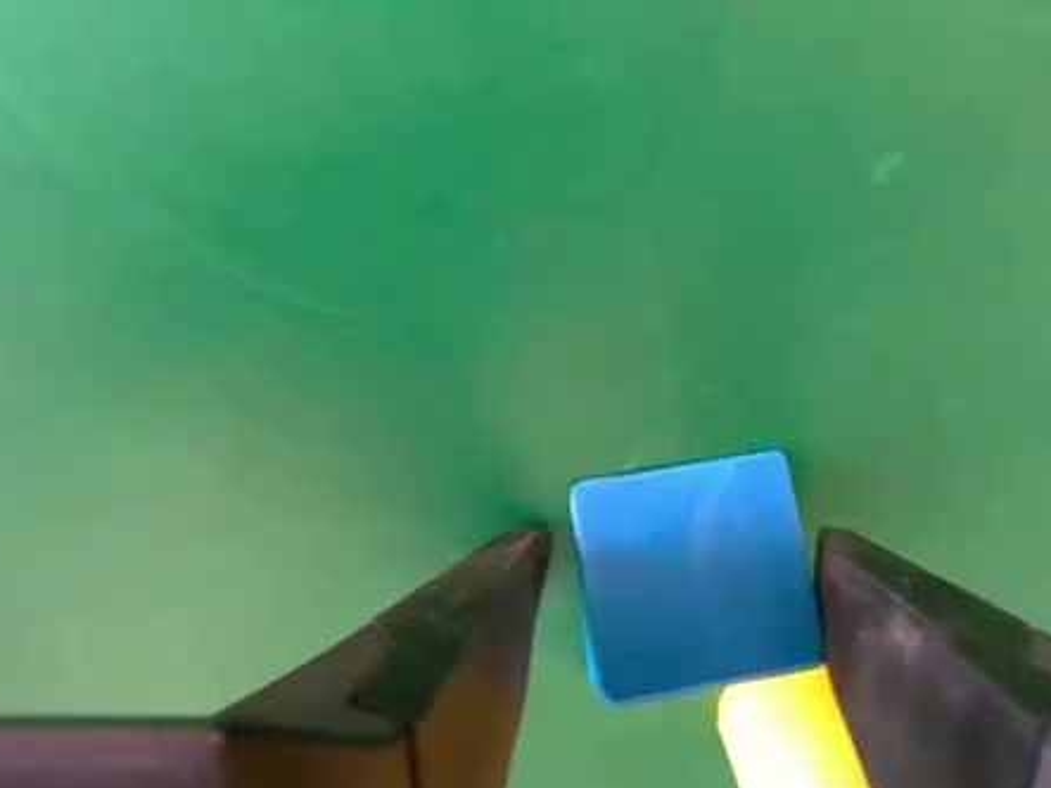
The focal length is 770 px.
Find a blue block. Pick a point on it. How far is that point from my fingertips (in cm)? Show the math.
Where the fingertips would meet: at (681, 568), depth ~ 11.0 cm
Blue block: at (703, 620), depth ~ 9.1 cm
Ahead = object depth - fingertip depth = 9.1 - 11.0 = -1.9 cm
Right of the fingertips ~ 0.1 cm
Down from the fingertips ~ 0.3 cm
Straight-line distance = sqrt(ahead**2 + right**2 + down**2) = sqrt((-1.9)**2 + 0.1**2 + 0.3**2) = 1.9 cm
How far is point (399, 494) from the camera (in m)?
0.087
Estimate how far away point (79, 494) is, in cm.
8.1
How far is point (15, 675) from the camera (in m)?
0.095
